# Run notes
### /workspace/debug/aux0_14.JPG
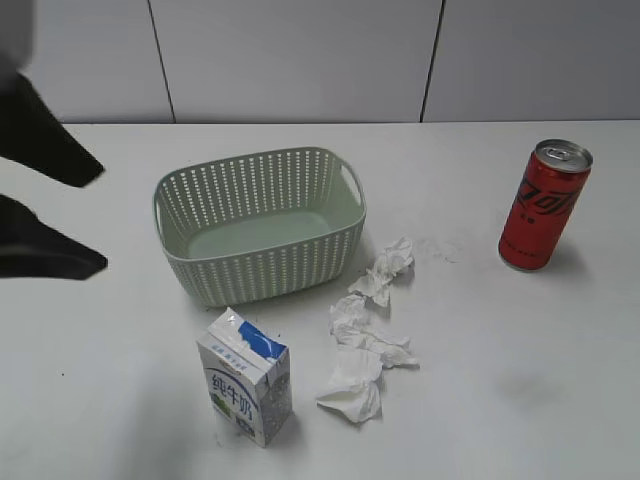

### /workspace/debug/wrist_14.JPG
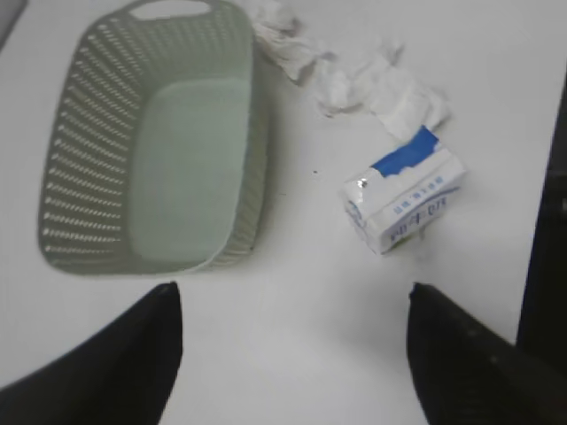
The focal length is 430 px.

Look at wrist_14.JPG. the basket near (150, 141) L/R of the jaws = left
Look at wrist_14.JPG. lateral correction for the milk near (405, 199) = 6.6 cm right
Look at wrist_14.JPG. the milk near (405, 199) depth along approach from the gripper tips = 13.4 cm
